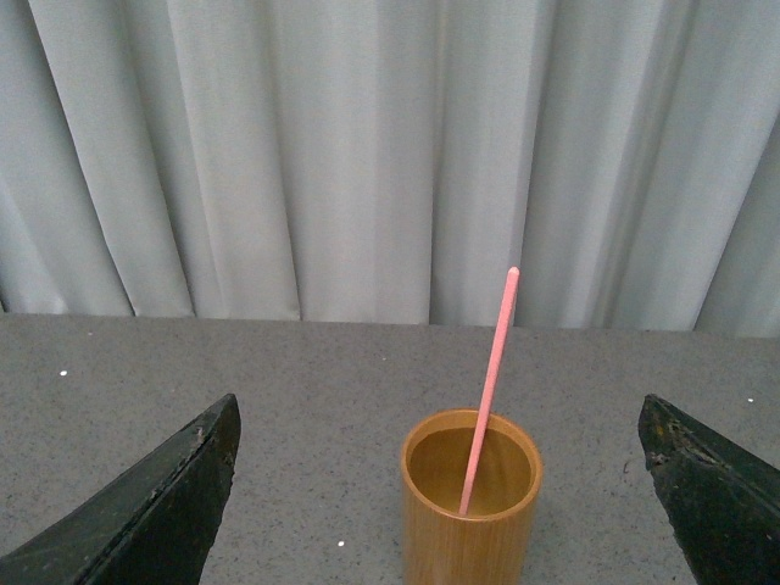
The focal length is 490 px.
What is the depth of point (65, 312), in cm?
65.7
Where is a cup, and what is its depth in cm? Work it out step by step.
Location: (478, 547)
Endpoints: (404, 496), (536, 496)
Apparent size = 536 - 404 = 132 px
True size: about 7.3 cm
Distance from the camera = focal length * true size / apparent size = 490 * 7.3 / 132 = 27.1 cm
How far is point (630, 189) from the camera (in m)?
0.571
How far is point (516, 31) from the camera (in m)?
0.467
